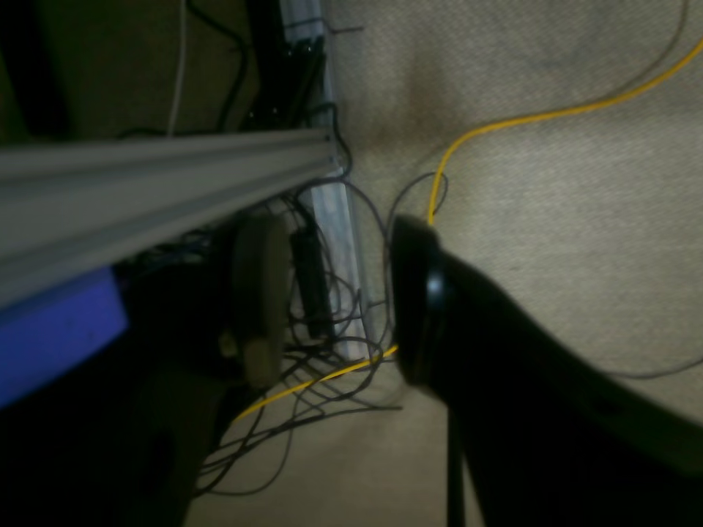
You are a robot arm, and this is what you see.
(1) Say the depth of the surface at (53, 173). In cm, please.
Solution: Somewhere near 18.5 cm.
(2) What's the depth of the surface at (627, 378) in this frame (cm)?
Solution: Somewhere near 72.6 cm.
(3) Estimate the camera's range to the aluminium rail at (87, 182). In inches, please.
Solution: Approximately 7.9 in.
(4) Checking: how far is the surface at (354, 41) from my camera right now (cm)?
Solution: The surface at (354, 41) sits about 64.5 cm away.
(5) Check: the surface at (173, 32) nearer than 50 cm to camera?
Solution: No
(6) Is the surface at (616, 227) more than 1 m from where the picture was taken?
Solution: No
